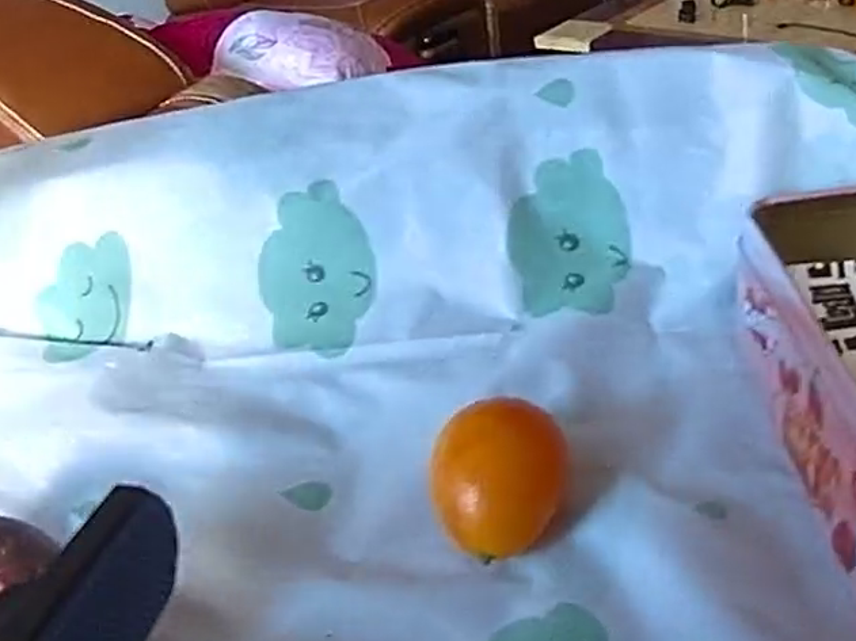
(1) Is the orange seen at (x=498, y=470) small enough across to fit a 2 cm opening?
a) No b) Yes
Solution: a
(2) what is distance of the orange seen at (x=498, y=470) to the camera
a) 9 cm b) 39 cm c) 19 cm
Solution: c
